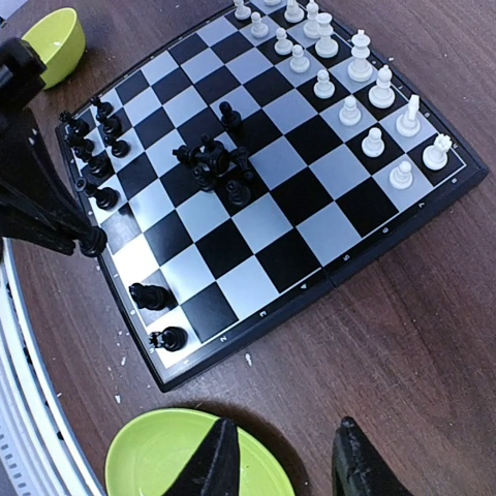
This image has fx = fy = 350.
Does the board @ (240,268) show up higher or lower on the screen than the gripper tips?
higher

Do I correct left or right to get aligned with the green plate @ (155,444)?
left

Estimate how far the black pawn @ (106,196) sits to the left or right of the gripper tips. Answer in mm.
139 to the left

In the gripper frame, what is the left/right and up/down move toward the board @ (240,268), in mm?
28 to the left and 20 down

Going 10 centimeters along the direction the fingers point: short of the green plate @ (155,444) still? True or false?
false

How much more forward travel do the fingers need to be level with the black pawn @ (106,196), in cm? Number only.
18.5

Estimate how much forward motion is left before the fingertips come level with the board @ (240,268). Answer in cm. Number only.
14.5

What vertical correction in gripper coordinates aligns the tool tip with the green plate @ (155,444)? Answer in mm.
139 down

